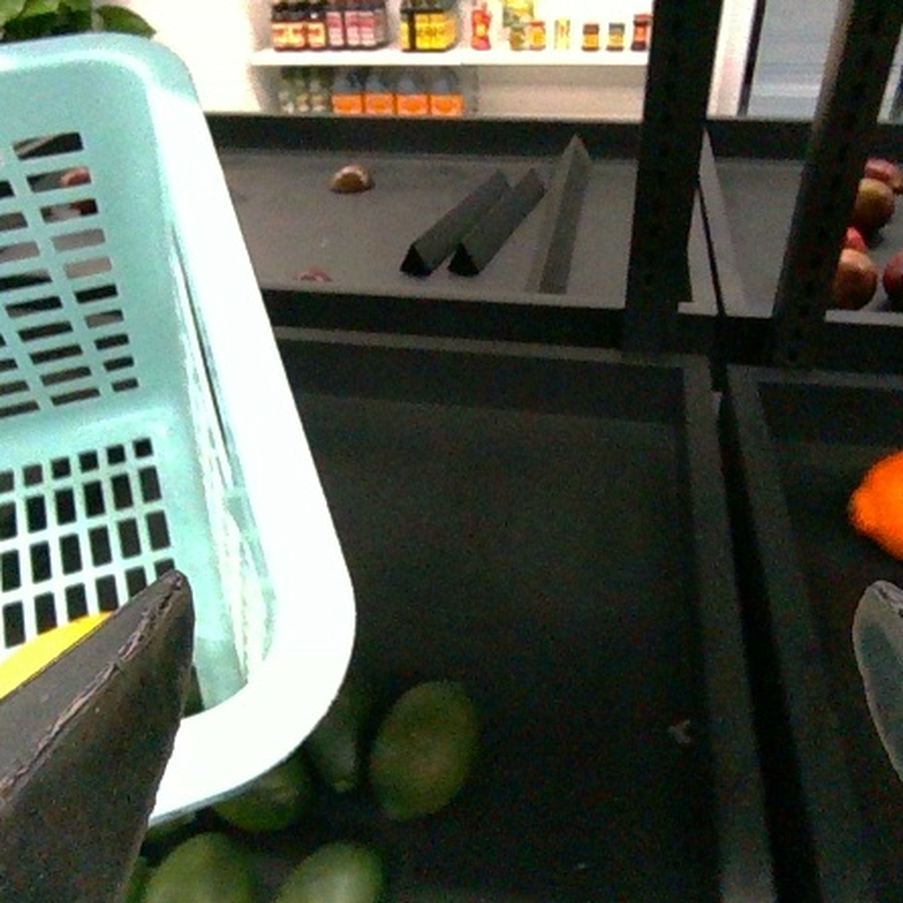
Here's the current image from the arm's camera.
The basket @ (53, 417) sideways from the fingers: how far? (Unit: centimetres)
21.7 cm left
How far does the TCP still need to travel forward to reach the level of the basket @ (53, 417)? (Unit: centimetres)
28.4 cm
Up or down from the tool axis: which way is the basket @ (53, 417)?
down
